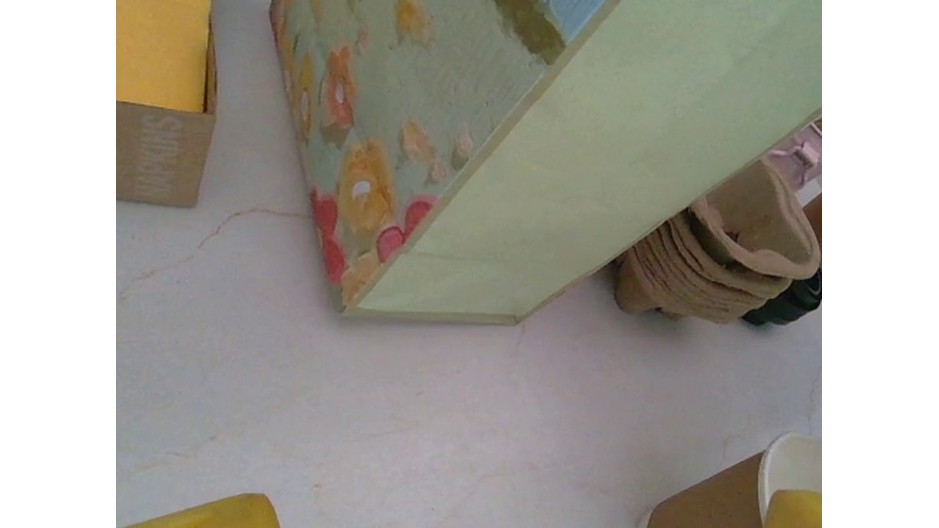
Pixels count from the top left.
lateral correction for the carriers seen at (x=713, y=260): 4.4 inches to the right
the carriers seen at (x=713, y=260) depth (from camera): 12.7 inches
